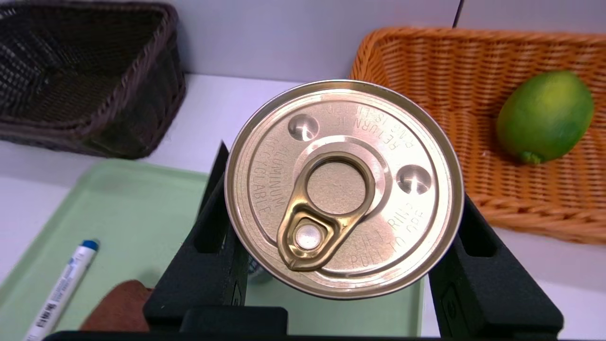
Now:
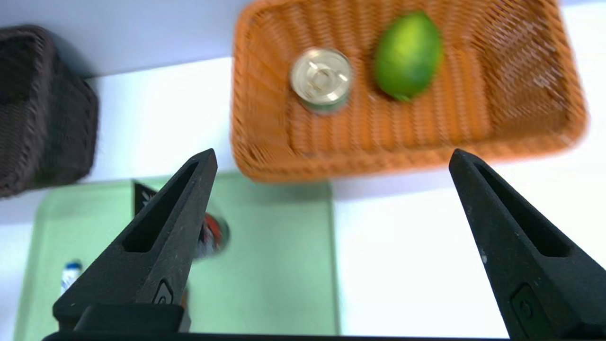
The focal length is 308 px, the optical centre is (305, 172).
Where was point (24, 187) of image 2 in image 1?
[87, 137]
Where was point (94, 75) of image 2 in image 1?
[191, 71]
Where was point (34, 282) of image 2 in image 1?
[40, 252]
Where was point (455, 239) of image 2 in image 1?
out of view
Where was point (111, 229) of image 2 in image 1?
[148, 217]
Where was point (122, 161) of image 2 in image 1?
[187, 152]
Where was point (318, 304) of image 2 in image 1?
out of view
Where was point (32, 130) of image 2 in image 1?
[125, 83]
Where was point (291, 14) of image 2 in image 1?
[416, 46]
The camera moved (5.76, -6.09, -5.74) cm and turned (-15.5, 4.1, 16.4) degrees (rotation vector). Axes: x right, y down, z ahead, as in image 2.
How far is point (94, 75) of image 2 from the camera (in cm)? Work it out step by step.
Match in image 1: (191, 71)
Lens distortion: small
Without the rotation = (191, 71) rotated by (15.5, -4.1, -16.4) degrees = (108, 11)
Shift in y = 11 - 75 = -64 px
Pixels from centre = 11 - 172 = -161 px
Depth = (focal length * move down - pixels from centre * move ahead) / shift = (308 * (-6.09) - (-161) * (-5.74)) / (-64) = (-1875.72 - 924.14) / (-64) = -2799.86 / (-64) = 43.7 cm
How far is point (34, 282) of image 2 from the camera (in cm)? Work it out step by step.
Match in image 1: (40, 252)
Lens distortion: small
Without the rotation = (40, 252) rotated by (15.5, -4.1, -16.4) degrees = (41, 244)
Shift in y = 244 - 282 = -38 px
Pixels from centre = 244 - 172 = 72 px
Depth = (focal length * move down - pixels from centre * move ahead) / shift = (308 * (-6.09) - 72 * (-5.74)) / (-38) = (-1875.72 - (-413.28)) / (-38) = -1462.44 / (-38) = 38.5 cm
